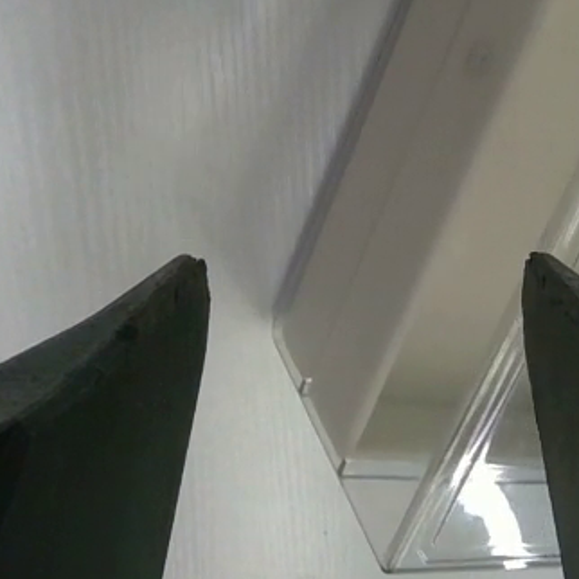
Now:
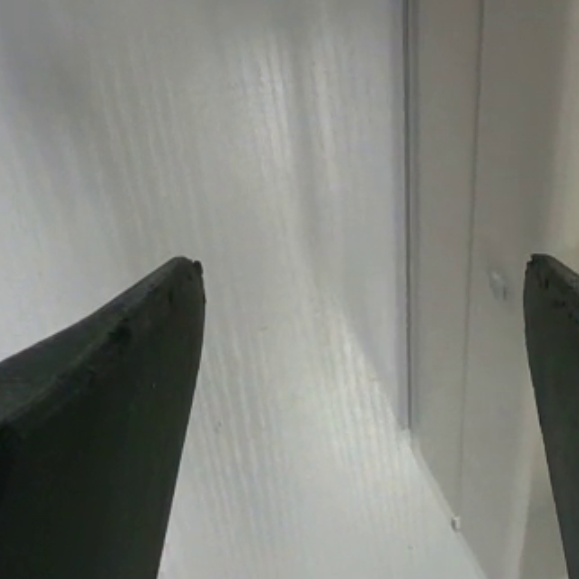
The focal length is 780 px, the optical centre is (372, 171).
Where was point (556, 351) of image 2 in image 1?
on the gripper
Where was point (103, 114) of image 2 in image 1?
[86, 36]
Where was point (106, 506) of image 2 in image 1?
on the gripper
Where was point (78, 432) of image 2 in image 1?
on the gripper
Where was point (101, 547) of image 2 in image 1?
on the gripper
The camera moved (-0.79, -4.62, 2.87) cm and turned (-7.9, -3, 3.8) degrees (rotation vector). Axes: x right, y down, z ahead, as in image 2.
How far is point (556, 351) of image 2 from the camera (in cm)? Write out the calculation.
In image 1: it moves with the camera, so can't triangulate
Depth ≈ 12.0 cm
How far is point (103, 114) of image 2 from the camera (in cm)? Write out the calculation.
In image 1: (86, 36)
Lens distortion: small
With the camera's turn undone = (86, 36) rotated by (7.9, 3, -3.8) degrees = (111, -56)
Disparity in y = -56 - 114 = -170 px
Pixels from centre = -56 - 171 = -227 px
Depth = (focal length × move down - pixels from centre × move ahead) / disparity = (780 × (-4.62) - (-227) × 2.87) / (-170) = (-3603.6 - (-651.49)) / (-170) = -2952.11 / (-170) = 17.4 cm
